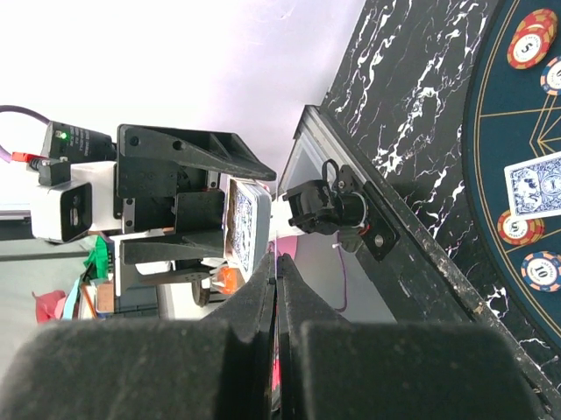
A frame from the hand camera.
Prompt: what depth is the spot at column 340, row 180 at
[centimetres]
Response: Somewhere near 69.7 cm.

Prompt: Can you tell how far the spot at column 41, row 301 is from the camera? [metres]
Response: The spot at column 41, row 301 sits about 2.426 m away.

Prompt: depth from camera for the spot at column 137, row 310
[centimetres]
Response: Somewhere near 250.0 cm.

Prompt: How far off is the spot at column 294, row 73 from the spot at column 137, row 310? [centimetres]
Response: Estimated: 229.7 cm.

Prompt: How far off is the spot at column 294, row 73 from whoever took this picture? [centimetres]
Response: Close to 74.2 cm.

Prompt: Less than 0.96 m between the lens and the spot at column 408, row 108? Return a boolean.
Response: True

